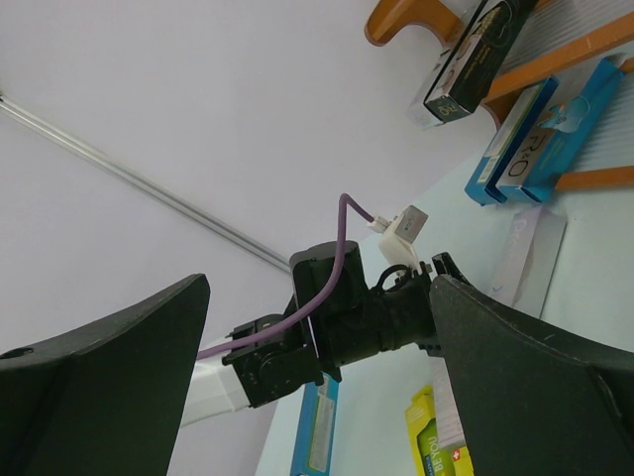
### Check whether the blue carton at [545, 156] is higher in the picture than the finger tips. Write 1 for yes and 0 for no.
1

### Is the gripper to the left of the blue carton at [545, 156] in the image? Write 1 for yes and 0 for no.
1

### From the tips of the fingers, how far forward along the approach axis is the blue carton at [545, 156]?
28.7 cm

